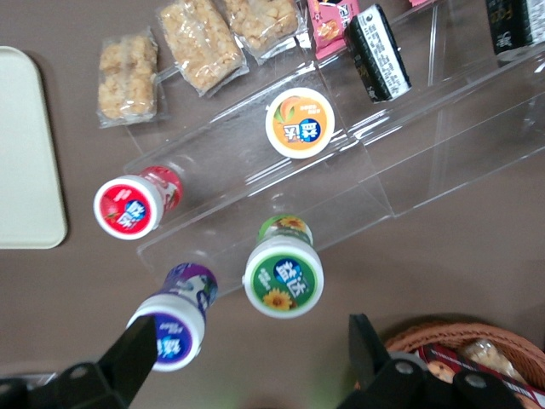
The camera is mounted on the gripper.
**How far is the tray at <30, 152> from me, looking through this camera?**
443 mm

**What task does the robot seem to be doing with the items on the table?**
It seems to be sorting or picking up snacks and small containers around a clear organizer.

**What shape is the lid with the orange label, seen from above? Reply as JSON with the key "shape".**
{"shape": "round"}

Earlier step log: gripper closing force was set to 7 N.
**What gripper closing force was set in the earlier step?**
7 N

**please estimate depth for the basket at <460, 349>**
453 mm

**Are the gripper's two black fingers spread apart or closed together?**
The two fingers are spread apart, with a wide gap between them.

